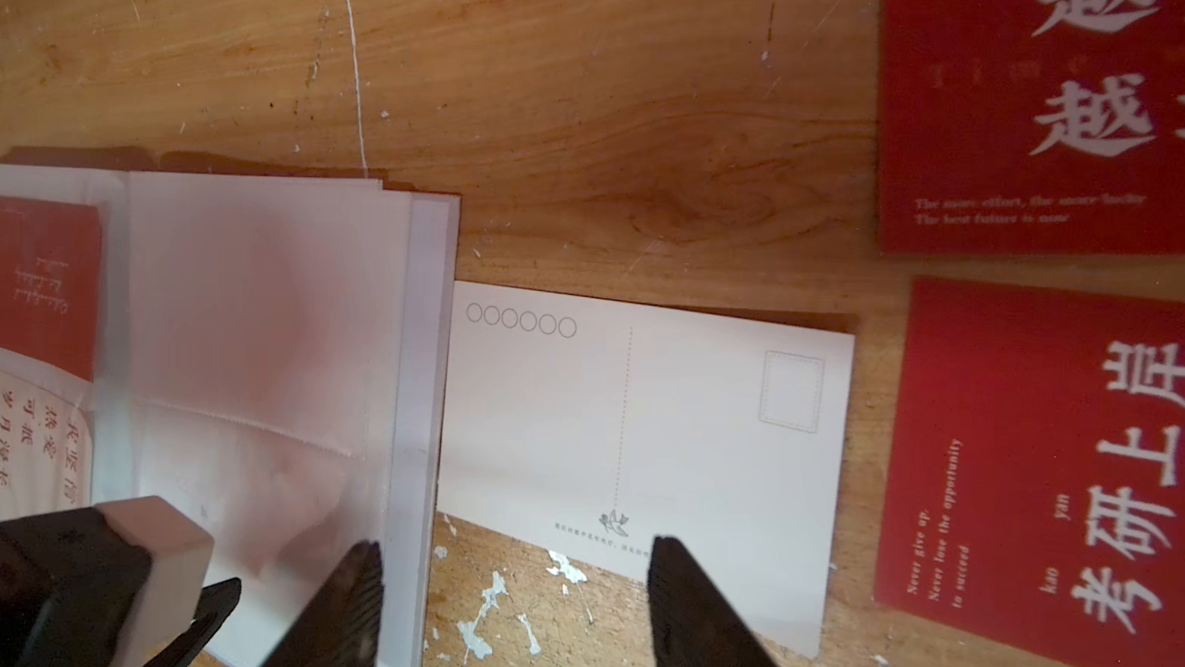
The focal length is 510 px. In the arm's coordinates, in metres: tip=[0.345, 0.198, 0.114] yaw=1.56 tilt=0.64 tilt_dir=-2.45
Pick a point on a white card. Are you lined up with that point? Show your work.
White card: at (632, 424)
Where the gripper would land if lowered vertically: (638, 434)
Gap right in the image ≈ -0.002 m
Gap up in the image ≈ 0.003 m
Image right, in the arm's axes = (cos(yaw), sin(yaw)) = (cos(1.56), sin(1.56)) = (0.011, 1.000)
Image up, in the arm's axes = (-sin(yaw), cos(yaw)) = (-1.000, 0.011)
Move = gap right × image right + gap up × image up = -0.002 × (0.011, 1.000) + 0.003 × (-1.000, 0.011) = (-0.003, -0.002) m
Target = tip + move = (0.345, 0.198) + (-0.003, -0.002) = (0.342, 0.196) m
Distance to move = √((-0.003)² + (-0.002)²) = 0.004 m
Lined up (within 0.02 m)? 0.004 < 0.02, so yes
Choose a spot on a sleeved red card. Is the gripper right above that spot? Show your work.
Sleeved red card: at (45, 237)
Where the gripper would land if lowered vertically: (638, 434)
Gap right in the image ≈ -0.361 m
Gap up in the image ≈ 0.073 m
Image right, in the arm's axes = (cos(yaw), sin(yaw)) = (cos(1.56), sin(1.56)) = (0.011, 1.000)
Image up, in the arm's axes = (-sin(yaw), cos(yaw)) = (-1.000, 0.011)
Move = gap right × image right + gap up × image up = -0.361 × (0.011, 1.000) + 0.073 × (-1.000, 0.011) = (-0.077, -0.360) m
Target = tip + move = (0.345, 0.198) + (-0.077, -0.360) = (0.268, -0.162) m
Distance to move = √((-0.077)² + (-0.360)²) = 0.368 m
Lined up (within 0.02 m)? 0.368 ≥ 0.02, so no
